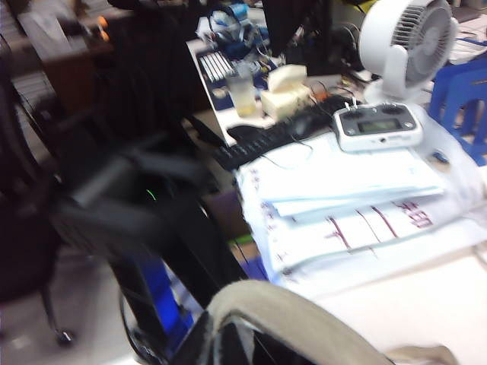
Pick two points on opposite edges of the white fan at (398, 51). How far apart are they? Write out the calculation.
Actual size ≈ 23.2 cm
Endpoints: (359, 51), (450, 51)
Size in the image = 450 − 359 = 91 px
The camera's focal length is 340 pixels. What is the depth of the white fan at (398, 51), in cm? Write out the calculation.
Depth = focal length × actual size / size in the image = 340 × 23.2 / 91 = 86.7 cm
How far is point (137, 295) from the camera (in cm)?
37.2
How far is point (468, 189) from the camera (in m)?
0.69
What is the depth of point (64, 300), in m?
1.68
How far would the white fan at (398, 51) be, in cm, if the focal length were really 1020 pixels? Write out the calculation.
Depth = focal length × actual size / size in the image = 1020 × 23.2 / 91 = 260.0 cm
